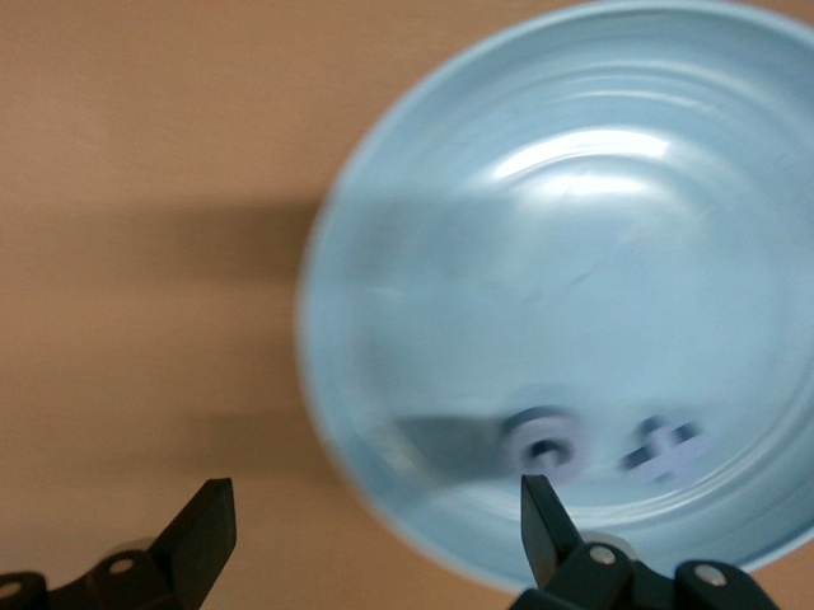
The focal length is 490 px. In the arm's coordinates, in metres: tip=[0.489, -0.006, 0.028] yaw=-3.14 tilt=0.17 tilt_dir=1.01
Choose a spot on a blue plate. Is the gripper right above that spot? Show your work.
Blue plate: pixel (566, 235)
Going straight down, the gripper lands at: (383, 458)
Gap right in the picture: about 0.062 m
Gap up in the picture: about 0.081 m
Picture right, in the arm's axes = (cos(yaw), sin(yaw)) = (cos(-3.14), sin(-3.14)) = (-1.000, -0.002)
Picture up, in the arm's axes = (-sin(yaw), cos(yaw)) = (0.002, -1.000)
Move = gap right * picture right + gap up * picture up = 0.062 * (-1.000, -0.002) + 0.081 * (0.002, -1.000) = (-0.062, -0.081) m
Goal = tip + move = (0.489, -0.006) + (-0.062, -0.081) = (0.427, -0.087) m
Distance to move = sqrt((-0.062)^2 + (-0.081)^2) = 0.102 m
Lined up (within 0.02 m)? 0.102 >= 0.02, so no
